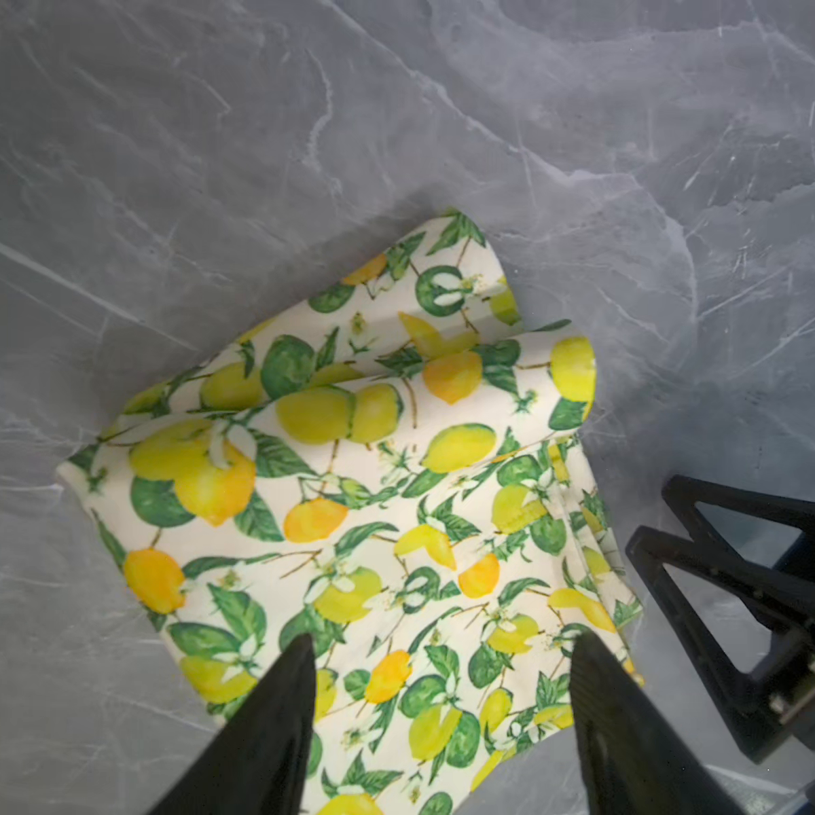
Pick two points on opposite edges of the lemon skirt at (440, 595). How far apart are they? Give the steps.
Real span ≈ 22.8 cm
Edges: (269, 320), (533, 744)
Apparent span = √((533 - 269)² + (744 - 320)²) = 499 px
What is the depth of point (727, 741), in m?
0.29
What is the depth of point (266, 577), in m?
0.15
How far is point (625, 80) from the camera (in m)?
0.21
